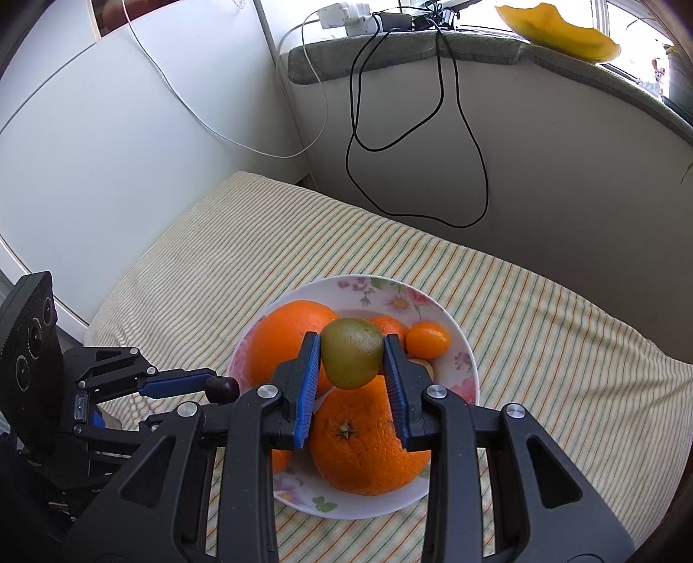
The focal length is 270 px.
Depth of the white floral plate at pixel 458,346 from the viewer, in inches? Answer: 6.3 in
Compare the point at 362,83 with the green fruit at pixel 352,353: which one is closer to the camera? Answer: the green fruit at pixel 352,353
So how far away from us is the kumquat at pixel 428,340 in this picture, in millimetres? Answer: 158 mm
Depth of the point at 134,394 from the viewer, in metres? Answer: 0.205 m
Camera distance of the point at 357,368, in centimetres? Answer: 11.0 cm
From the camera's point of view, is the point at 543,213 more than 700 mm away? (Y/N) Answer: N
